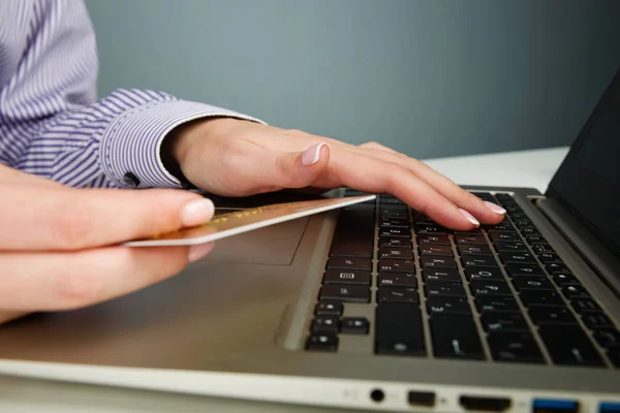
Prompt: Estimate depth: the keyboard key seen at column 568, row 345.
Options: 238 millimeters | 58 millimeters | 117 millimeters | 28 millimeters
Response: 238 millimeters

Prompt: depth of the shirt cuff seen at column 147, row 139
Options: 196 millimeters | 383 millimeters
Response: 383 millimeters

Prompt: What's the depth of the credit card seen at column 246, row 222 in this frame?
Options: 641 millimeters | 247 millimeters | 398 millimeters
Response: 247 millimeters

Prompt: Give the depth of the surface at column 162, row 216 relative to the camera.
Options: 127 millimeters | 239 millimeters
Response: 239 millimeters

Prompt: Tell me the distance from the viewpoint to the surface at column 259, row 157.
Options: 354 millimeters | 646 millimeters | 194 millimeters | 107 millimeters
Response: 354 millimeters

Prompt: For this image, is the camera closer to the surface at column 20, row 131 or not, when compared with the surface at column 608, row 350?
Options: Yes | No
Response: No

